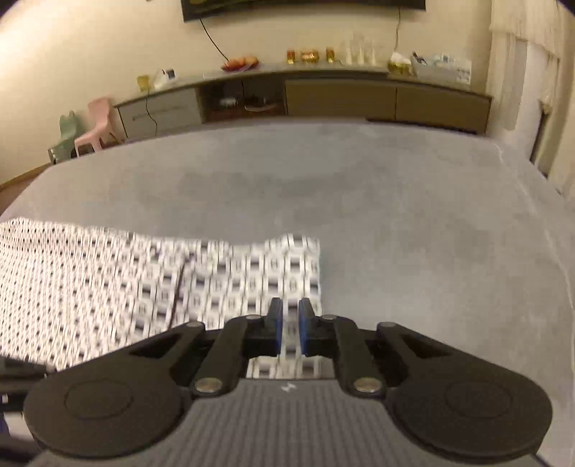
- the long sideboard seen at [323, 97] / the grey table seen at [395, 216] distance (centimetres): 118.2
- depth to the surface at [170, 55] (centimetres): 135.0
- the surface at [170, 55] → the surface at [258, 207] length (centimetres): 181.1
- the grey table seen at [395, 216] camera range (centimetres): 27.9
